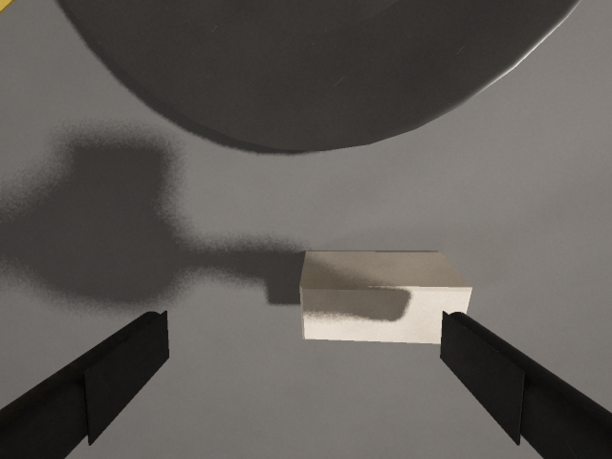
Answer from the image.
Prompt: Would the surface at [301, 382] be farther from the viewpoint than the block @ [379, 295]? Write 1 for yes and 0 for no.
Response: 1

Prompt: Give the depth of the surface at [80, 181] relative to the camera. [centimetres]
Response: approx. 15.1 centimetres

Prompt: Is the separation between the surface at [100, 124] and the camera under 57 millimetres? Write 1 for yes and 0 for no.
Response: 0

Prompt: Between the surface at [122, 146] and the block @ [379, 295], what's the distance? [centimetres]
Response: approx. 15.7 centimetres

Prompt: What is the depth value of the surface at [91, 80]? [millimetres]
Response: approx. 129 millimetres

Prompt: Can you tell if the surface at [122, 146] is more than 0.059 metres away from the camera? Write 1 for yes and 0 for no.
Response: 1

